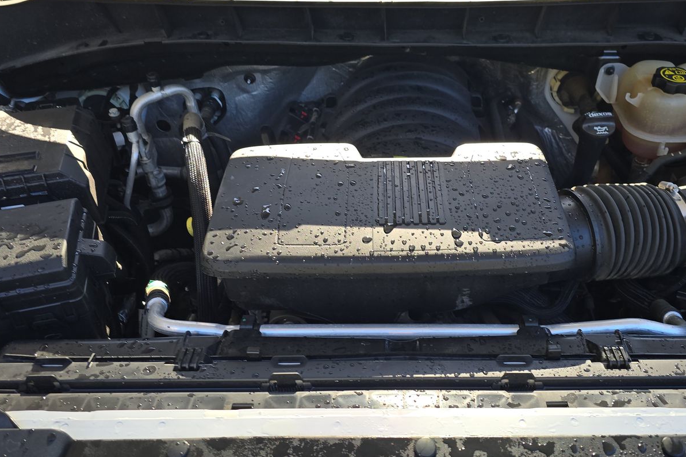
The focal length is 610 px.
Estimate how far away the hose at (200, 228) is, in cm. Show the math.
Endpoints: (191, 111), (210, 320)
Physical size ≈ 30.0 cm
Apparent size = sqrt((210 - 191)^2 + (320 - 111)^2) = 210 px
Depth = focal length * physical size / apparent size = 610 * 30.0 / 210 = 87.1 cm
